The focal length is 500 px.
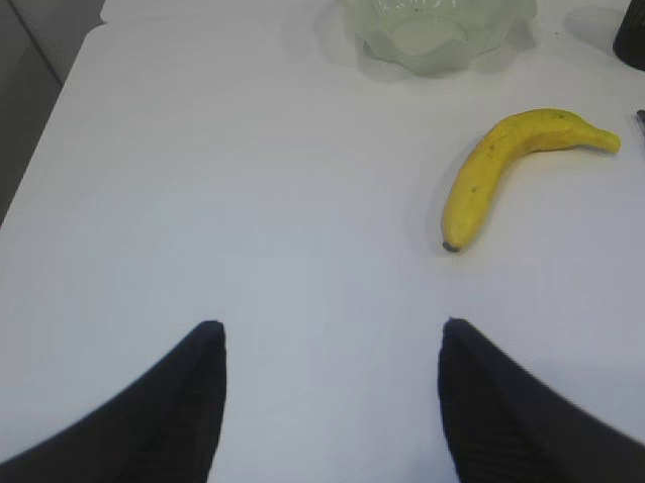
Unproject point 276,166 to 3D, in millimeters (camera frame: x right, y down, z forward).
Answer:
(-45, -74, 483)

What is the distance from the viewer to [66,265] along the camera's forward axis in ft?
1.419

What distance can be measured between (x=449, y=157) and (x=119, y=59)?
420 millimetres

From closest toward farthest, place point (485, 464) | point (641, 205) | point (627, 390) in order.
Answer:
1. point (485, 464)
2. point (627, 390)
3. point (641, 205)

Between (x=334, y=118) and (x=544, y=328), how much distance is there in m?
0.285

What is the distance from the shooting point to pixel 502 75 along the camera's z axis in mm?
531

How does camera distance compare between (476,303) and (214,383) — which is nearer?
(214,383)

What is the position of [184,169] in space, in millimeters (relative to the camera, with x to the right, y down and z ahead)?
(-136, -71, 488)

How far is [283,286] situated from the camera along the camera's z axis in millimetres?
406

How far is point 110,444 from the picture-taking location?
0.233 feet

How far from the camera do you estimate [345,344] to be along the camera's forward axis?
1.216ft

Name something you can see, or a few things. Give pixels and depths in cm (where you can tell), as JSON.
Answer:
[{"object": "banana", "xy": [504, 166], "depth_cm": 42.0}, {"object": "plate", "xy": [439, 33]}]

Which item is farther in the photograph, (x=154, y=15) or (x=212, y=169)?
(x=154, y=15)

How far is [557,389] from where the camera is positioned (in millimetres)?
336

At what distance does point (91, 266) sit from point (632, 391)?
1.376 feet

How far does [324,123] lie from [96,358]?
301 mm

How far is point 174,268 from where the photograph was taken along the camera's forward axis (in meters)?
0.421

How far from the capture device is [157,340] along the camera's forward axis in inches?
15.09
